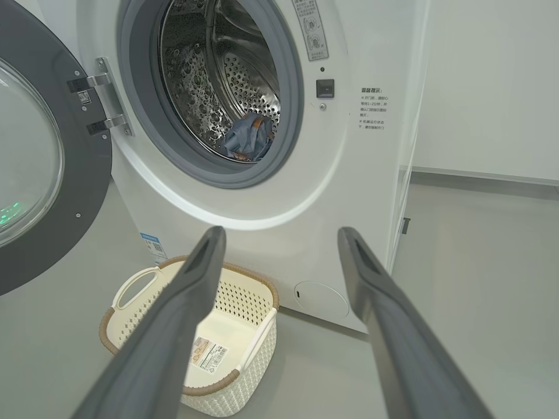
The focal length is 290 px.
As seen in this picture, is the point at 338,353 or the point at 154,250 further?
the point at 154,250

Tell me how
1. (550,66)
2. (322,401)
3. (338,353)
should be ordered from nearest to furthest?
(322,401)
(338,353)
(550,66)

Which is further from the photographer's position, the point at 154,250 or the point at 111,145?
the point at 154,250

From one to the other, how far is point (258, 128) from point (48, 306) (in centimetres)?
73.4

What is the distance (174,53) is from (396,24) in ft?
1.926

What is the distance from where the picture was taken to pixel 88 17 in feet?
1.485

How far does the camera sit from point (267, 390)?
1.680 ft

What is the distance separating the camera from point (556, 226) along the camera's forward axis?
2.865ft

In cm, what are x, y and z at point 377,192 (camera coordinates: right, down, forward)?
(13.2, -2.2, 39.3)

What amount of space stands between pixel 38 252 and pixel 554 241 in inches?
49.09

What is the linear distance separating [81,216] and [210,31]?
2.016 ft

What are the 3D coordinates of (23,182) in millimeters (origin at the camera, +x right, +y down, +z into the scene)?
(-403, -43, 435)

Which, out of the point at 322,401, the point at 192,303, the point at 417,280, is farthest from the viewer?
the point at 417,280

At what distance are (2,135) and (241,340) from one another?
0.544 m

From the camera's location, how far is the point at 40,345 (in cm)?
62.5

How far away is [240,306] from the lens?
612mm

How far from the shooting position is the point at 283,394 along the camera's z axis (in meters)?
0.503

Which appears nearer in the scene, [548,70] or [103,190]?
[103,190]

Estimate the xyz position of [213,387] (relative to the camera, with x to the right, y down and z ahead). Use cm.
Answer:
(-9.6, 25.9, 39.2)

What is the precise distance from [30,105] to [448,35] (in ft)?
3.467

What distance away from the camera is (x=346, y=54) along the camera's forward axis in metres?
0.340

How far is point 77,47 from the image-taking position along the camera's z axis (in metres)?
0.484

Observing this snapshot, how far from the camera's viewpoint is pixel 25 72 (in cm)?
41.5
